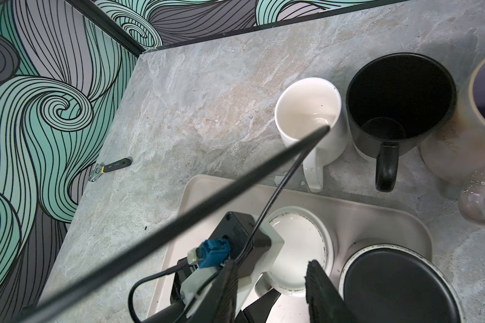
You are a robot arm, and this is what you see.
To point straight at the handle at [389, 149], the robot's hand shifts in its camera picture up.
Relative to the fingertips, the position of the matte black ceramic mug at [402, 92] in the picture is higher.
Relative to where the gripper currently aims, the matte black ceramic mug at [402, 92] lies 0.16 metres to the right and 0.06 metres up.
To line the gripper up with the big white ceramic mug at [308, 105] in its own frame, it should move 0.06 metres to the right and 0.04 metres up.
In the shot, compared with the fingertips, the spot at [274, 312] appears lower.
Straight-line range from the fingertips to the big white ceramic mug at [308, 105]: 0.22 metres.
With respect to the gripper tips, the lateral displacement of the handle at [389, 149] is 0.11 metres to the right.
